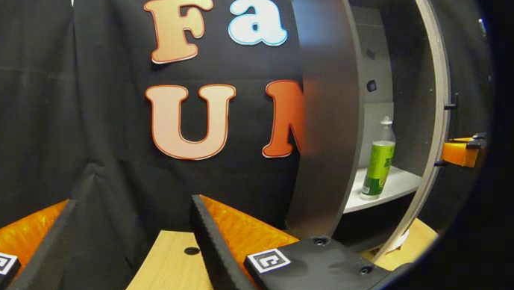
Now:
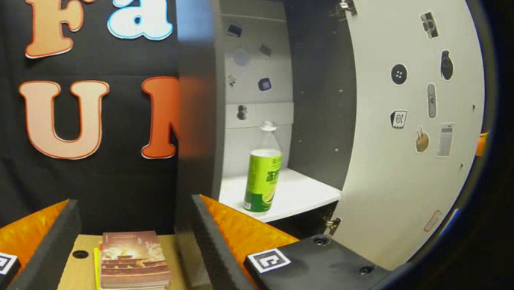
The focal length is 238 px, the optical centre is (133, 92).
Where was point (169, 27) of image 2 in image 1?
[284, 33]
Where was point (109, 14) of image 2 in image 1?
[228, 21]
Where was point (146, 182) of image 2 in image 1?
[264, 180]
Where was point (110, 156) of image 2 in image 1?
[233, 156]
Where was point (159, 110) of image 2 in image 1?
[280, 111]
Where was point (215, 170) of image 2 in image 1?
[354, 163]
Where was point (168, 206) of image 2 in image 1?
[283, 202]
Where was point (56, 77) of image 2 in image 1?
[183, 81]
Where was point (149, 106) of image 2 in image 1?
[272, 108]
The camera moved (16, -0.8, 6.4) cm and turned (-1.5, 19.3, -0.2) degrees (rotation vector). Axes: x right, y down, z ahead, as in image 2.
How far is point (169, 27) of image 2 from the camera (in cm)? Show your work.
In image 1: (284, 33)
Lens distortion: too large to triangulate
Estimated depth: about 79.9 cm
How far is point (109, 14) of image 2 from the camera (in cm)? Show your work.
In image 1: (228, 21)
Lens distortion: too large to triangulate
Estimated depth: about 80.7 cm
